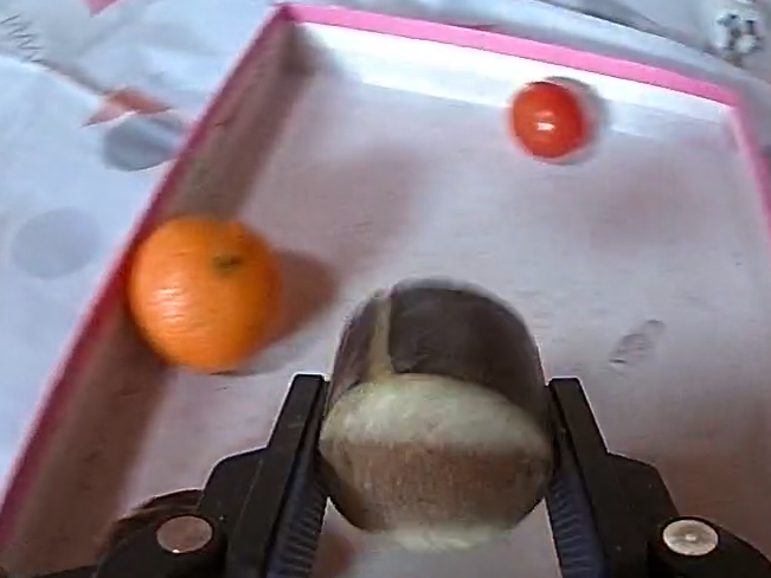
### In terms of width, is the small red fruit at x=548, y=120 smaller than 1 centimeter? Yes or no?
no

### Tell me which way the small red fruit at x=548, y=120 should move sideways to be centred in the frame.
left

